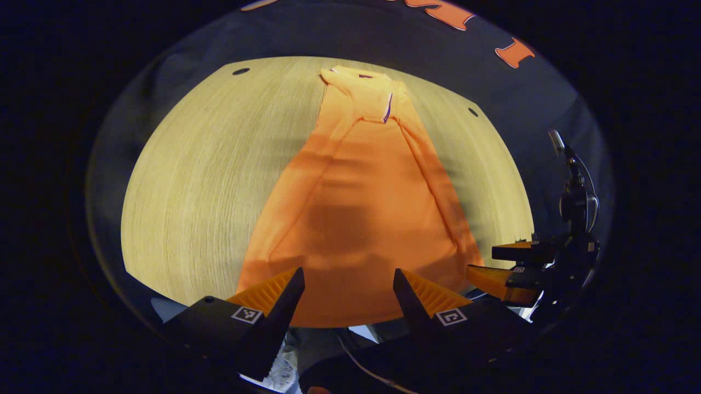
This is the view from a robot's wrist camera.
What distance separates the surface at (201, 211) from the camera? Answer in meters.
0.179 m.
What distance separates the surface at (354, 303) from the camera? Answer in meters.
0.182 m.
What distance separates the shirt located at (356, 219) from the camera? Answer in meters.
0.224 m.
What distance separates the surface at (407, 116) from the camera? Answer in meters.
0.337 m.
